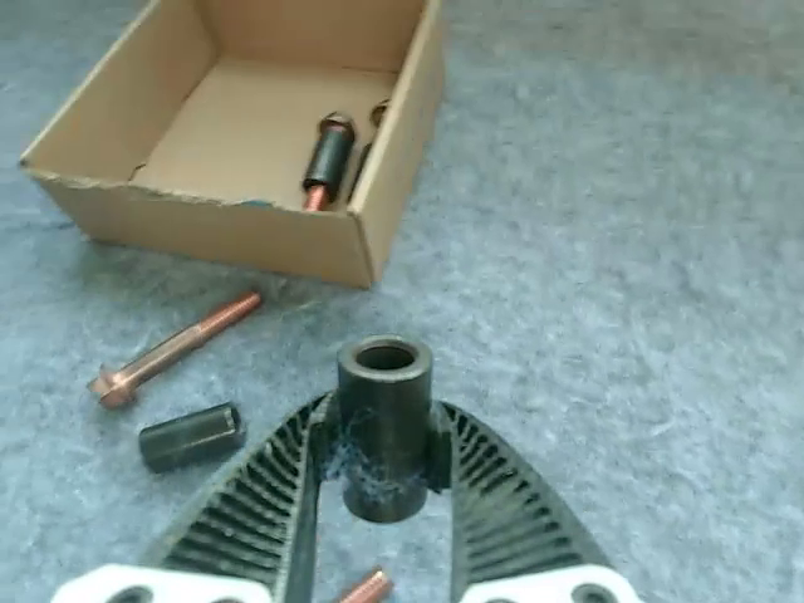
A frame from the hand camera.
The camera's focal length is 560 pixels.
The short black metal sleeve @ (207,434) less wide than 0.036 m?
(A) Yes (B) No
A
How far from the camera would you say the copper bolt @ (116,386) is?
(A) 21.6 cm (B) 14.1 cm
A
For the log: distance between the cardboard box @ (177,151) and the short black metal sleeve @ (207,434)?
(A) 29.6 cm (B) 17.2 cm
B
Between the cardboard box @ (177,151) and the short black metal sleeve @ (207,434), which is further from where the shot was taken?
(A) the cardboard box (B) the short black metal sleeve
A
